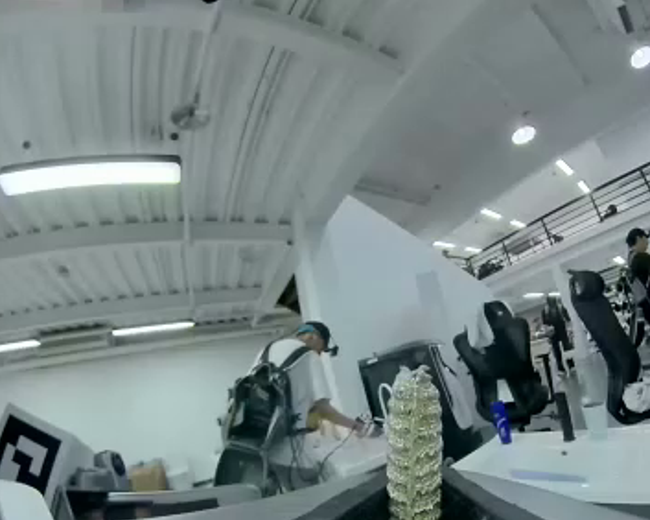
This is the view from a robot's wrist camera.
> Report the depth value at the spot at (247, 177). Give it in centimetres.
243.8cm
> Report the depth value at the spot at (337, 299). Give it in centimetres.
253.4cm
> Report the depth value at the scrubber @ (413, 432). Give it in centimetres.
6.9cm
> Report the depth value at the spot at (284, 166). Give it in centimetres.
238.0cm
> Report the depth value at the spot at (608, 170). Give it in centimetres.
384.8cm
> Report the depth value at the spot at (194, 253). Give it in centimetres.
333.9cm
